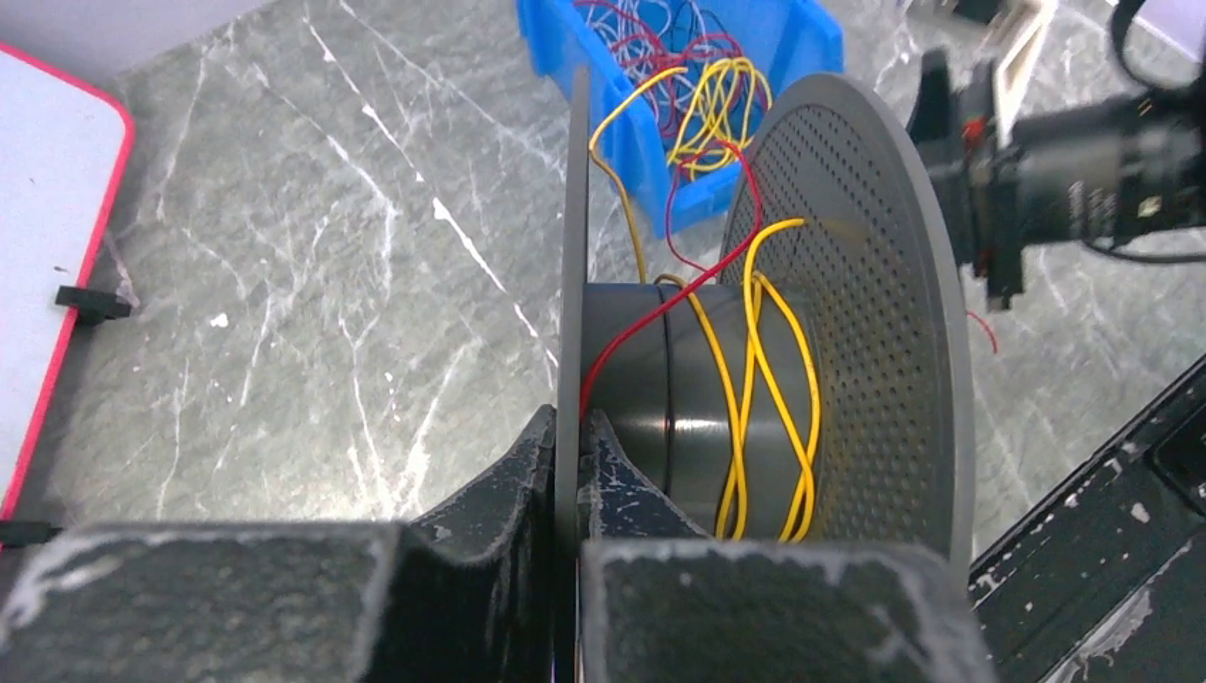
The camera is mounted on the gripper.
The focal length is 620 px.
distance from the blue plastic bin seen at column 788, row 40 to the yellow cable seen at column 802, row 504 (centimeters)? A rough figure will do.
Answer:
38 cm
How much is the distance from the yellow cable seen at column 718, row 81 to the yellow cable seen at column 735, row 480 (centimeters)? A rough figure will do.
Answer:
38 cm
